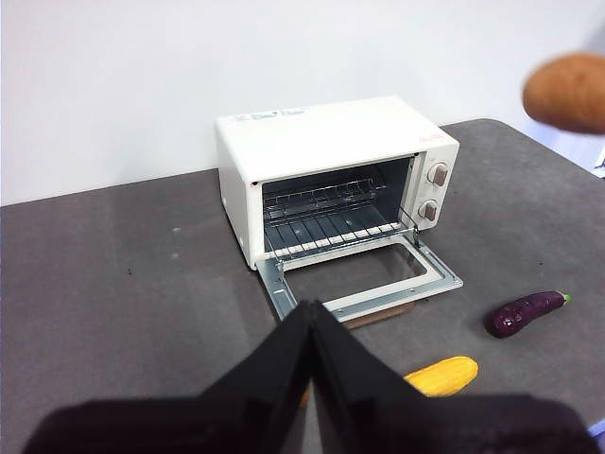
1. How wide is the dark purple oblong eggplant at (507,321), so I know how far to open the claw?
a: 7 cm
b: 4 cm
b
